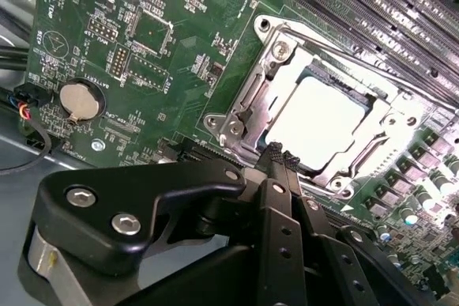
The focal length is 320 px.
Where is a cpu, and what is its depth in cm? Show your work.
Location: (320, 119)
Opposite edges: (285, 103), (349, 145)
Size in pixels = √((349 − 285)² + (145 − 103)²) = 77 px
True size ≈ 4.3 cm
Depth = focal length × true size ÷ size in pixels = 320 × 4.3 ÷ 77 = 17.9 cm
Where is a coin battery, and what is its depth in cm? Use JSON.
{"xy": [81, 99], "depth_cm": 16.2}
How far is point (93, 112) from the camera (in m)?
0.166
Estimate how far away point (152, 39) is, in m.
0.151
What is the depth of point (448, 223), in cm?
21.0
